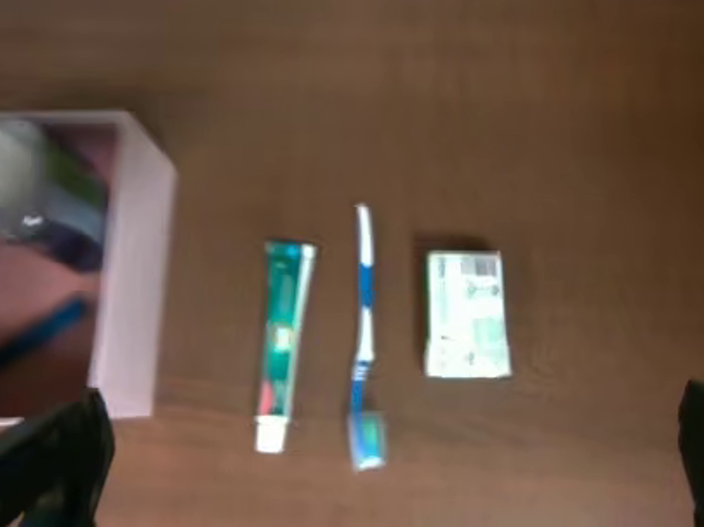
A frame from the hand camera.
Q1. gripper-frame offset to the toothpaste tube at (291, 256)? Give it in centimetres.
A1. 6.9 cm to the left, 13.5 cm down and 30.0 cm forward

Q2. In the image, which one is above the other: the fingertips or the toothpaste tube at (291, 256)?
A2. the toothpaste tube at (291, 256)

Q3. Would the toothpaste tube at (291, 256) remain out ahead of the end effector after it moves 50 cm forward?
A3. no

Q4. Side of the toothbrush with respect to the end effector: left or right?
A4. left

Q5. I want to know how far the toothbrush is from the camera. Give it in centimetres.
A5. approximately 38.8 cm

